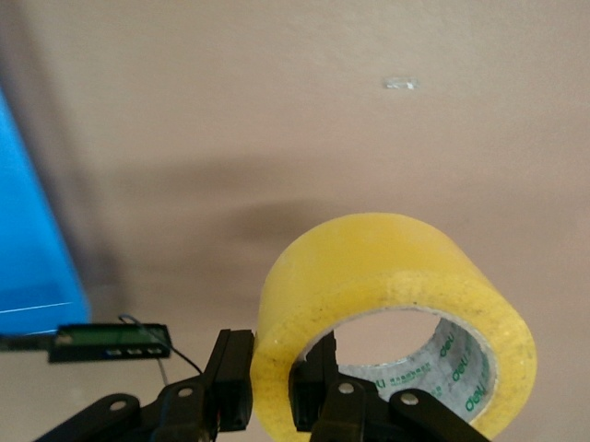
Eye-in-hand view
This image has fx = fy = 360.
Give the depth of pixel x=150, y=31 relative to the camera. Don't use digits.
Two hundred seventy-three millimetres
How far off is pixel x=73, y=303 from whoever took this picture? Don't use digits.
Three hundred nineteen millimetres
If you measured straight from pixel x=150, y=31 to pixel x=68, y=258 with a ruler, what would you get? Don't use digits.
Two hundred eighteen millimetres
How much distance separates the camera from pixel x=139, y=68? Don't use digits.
Two hundred eighty-two millimetres
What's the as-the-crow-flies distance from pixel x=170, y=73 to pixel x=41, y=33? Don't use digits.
Ninety-nine millimetres
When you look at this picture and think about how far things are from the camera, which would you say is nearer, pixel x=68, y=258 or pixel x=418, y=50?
Pixel x=418, y=50
